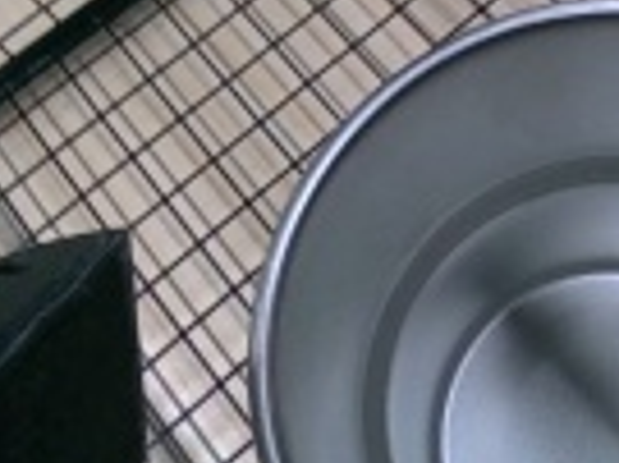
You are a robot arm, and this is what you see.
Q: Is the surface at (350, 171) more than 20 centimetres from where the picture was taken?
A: No
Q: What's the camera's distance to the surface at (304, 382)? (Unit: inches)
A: 4.5 inches
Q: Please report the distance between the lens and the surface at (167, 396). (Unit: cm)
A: 21.0 centimetres
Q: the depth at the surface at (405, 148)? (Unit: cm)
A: 12.6 centimetres
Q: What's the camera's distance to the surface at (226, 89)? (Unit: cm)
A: 22.9 centimetres
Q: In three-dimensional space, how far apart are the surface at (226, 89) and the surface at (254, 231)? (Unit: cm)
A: 3.5 centimetres
